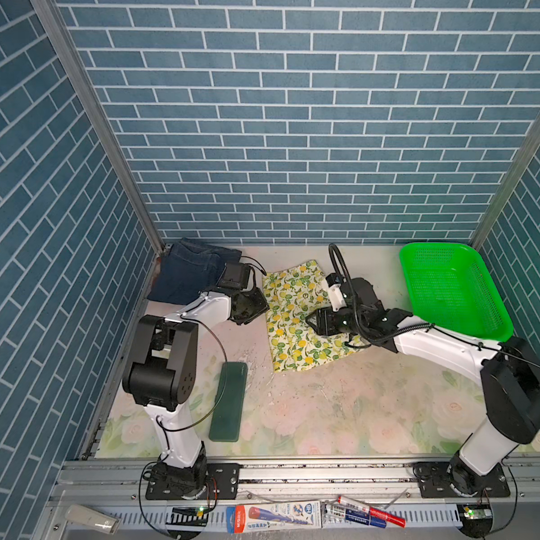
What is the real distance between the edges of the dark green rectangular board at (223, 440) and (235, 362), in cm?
19.6
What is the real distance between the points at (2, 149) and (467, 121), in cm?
108.1
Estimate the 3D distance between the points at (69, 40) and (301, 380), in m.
1.00
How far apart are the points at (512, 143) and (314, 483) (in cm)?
106.7
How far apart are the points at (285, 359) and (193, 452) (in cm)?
35.4
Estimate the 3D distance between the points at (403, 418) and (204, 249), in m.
0.80
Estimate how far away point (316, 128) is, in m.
0.93
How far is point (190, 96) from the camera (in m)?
0.87
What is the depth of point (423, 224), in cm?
120.9
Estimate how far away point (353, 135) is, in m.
0.95
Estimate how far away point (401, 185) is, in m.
1.08
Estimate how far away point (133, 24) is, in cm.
75.3
